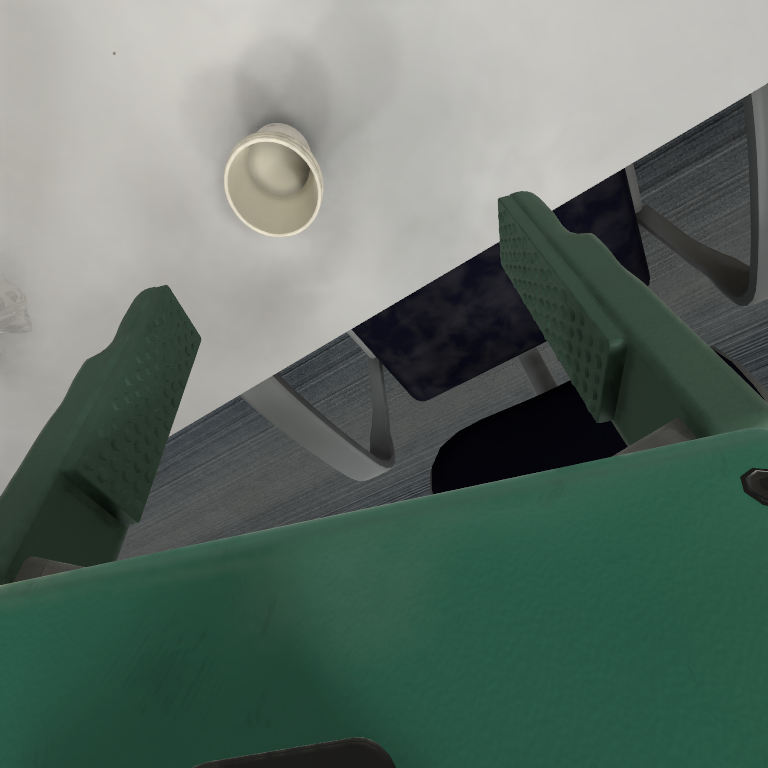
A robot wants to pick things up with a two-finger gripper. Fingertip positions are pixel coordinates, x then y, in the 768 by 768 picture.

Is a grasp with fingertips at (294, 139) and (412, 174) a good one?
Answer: No

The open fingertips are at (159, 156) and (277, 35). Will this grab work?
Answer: No

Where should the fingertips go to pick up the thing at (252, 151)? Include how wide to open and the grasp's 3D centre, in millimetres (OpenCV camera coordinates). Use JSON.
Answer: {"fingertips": [[211, 148], [339, 191]], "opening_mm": 73, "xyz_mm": [-61, -122, 258]}

